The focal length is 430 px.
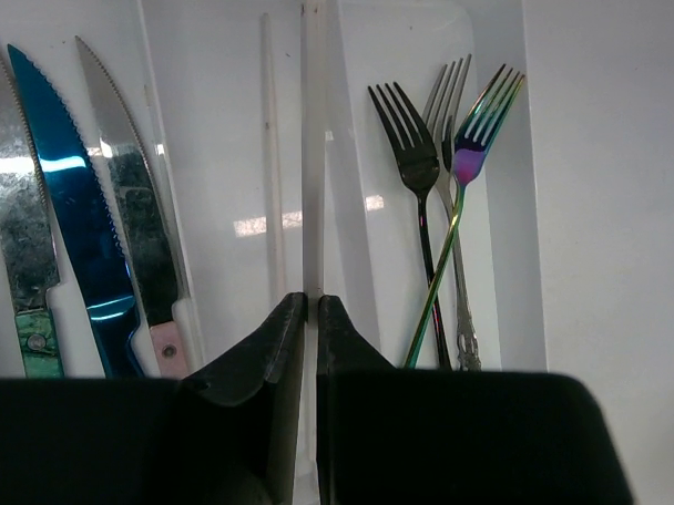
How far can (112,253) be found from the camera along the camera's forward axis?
17.6 cm

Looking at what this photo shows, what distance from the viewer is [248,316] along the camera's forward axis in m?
0.207

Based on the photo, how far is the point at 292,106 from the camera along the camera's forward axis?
8.14 inches

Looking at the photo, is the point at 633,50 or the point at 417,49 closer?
the point at 417,49

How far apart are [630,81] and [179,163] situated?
1.031ft

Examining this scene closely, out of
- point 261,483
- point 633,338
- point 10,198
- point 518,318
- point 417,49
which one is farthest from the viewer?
point 633,338

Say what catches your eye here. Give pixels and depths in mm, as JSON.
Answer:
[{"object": "black fork", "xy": [414, 171], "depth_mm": 219}, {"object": "iridescent fork", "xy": [469, 161], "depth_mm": 233}, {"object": "thin pale stick", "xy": [272, 148], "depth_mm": 205}, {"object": "blue knife", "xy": [70, 182], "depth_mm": 168}, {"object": "silver fork", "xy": [447, 105], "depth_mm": 228}]

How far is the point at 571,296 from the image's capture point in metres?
0.304

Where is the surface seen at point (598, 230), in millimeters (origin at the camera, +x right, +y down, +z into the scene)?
(185, -15, 310)

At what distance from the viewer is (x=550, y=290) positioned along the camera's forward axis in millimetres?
294

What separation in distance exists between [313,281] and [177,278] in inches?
3.12

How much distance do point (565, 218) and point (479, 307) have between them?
0.093 metres

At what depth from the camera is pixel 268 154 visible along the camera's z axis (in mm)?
204

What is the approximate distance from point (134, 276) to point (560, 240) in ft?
0.862

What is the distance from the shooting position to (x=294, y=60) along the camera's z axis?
206 millimetres

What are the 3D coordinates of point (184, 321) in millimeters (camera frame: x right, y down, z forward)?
(-69, 31, 192)

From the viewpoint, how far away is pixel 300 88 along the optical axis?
0.207m

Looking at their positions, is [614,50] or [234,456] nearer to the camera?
[234,456]
